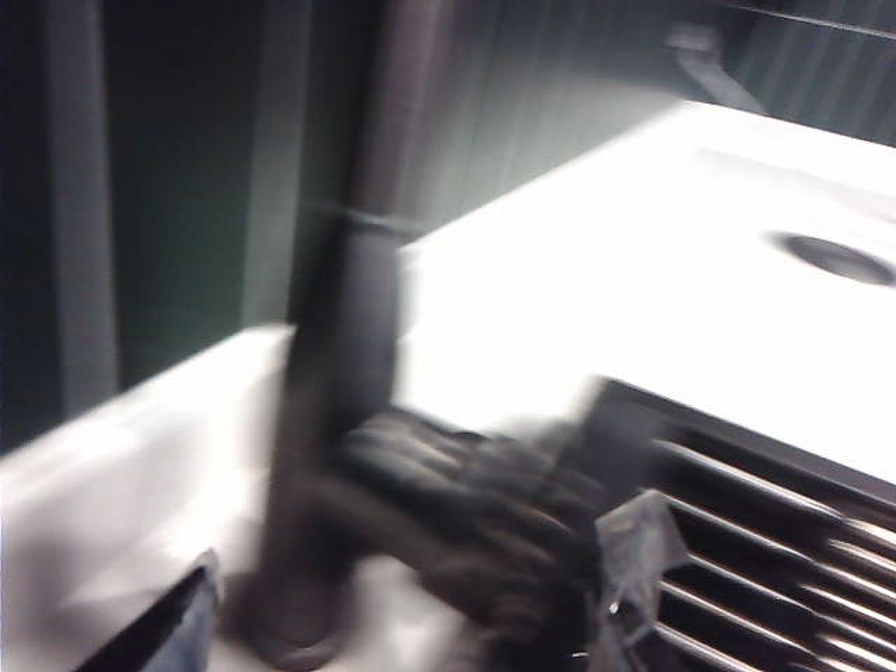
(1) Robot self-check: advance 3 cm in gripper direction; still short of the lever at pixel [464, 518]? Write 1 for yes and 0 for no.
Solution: 1
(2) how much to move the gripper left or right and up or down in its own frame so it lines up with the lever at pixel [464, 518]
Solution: Right 1 cm, down 3 cm
